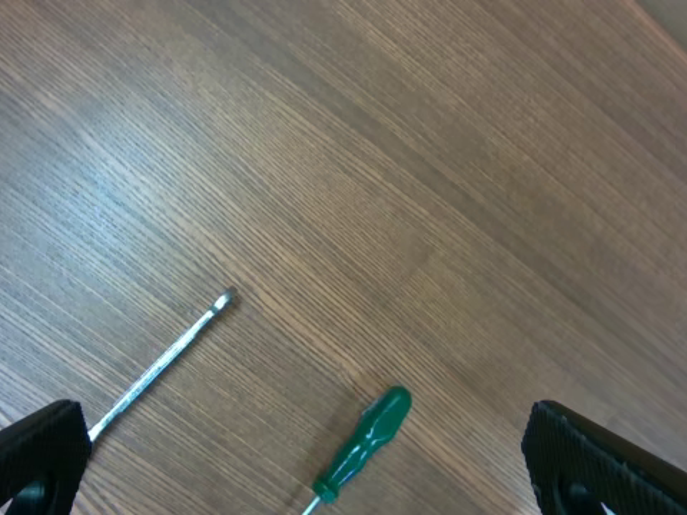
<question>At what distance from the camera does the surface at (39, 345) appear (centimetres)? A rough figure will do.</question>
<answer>About 23cm from the camera.</answer>
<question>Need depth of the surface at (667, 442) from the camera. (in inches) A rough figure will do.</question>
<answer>About 13in.</answer>
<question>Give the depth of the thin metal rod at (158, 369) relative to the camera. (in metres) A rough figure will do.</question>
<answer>Approximately 0.24m.</answer>
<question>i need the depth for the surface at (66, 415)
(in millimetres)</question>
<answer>Roughly 84mm from the viewpoint.</answer>
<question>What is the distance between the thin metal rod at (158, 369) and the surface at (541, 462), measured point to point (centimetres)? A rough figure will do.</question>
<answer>Estimated: 20cm.</answer>
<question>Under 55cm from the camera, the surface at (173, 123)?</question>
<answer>yep</answer>
